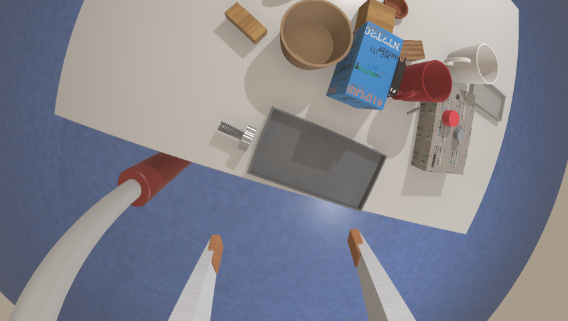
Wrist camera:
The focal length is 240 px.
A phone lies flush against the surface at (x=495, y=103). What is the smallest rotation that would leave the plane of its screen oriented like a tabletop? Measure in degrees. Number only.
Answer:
0
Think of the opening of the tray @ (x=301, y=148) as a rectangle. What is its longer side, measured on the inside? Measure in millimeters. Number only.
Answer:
259
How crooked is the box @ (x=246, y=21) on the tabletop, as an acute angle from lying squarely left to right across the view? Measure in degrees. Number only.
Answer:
46
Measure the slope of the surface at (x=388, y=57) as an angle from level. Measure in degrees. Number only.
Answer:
0
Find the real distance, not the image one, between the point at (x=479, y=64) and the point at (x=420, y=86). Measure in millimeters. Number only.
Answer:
274
